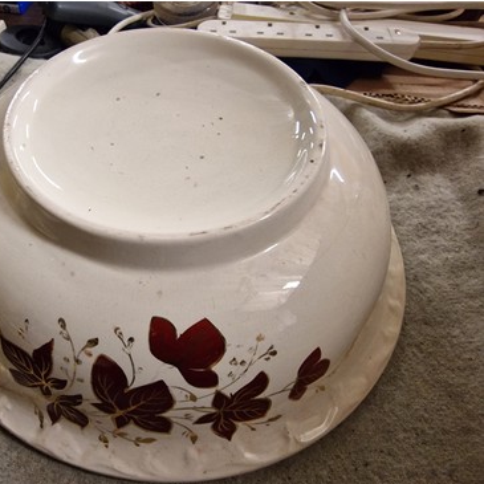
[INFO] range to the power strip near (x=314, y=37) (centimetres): 113
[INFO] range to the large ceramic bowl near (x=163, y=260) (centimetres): 68
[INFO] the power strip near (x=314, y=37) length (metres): 0.27
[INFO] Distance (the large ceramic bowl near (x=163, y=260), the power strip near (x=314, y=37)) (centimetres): 56
